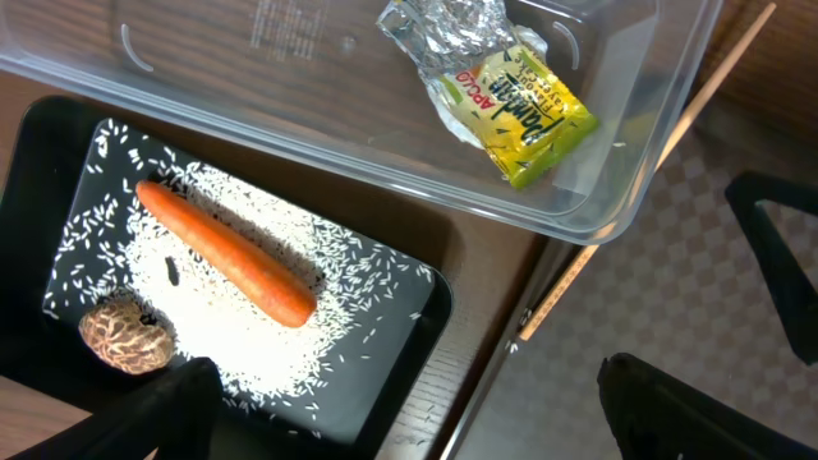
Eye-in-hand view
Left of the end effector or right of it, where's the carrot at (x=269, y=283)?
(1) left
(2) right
1
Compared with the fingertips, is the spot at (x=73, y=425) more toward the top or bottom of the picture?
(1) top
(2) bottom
2
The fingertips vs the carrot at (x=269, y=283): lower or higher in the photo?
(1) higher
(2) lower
2
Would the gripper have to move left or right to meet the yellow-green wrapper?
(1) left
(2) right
2
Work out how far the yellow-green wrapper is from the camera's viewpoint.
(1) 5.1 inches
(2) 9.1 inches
2
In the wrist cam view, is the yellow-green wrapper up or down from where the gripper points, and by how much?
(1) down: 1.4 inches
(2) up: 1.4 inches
2
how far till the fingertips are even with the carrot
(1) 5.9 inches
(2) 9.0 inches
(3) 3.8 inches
1
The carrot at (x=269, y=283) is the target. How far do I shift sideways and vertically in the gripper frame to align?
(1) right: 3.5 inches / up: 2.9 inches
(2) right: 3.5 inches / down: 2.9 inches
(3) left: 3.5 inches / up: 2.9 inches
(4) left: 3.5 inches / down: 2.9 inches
4
